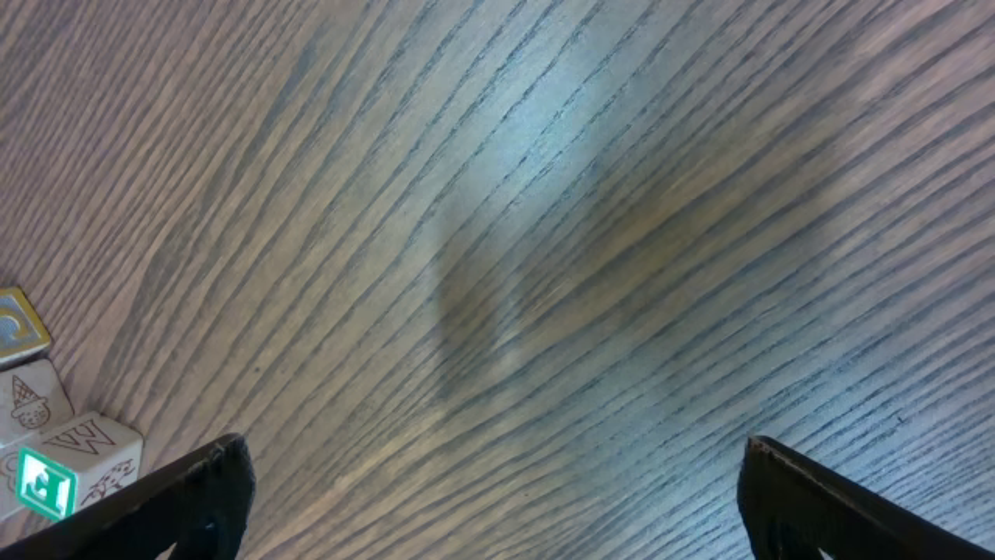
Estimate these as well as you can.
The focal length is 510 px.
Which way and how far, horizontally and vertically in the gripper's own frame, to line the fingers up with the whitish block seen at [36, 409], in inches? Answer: The gripper should go 8.1 inches to the left and 3.0 inches down.
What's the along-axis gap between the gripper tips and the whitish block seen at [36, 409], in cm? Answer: 10.7 centimetres from the fingertips.
